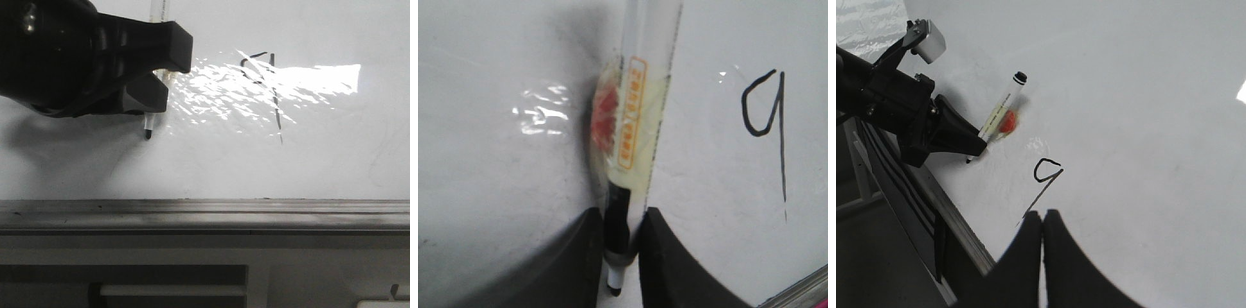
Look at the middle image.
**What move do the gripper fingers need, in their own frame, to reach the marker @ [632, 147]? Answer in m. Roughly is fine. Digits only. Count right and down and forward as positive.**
(0.00, -0.04, -0.02)

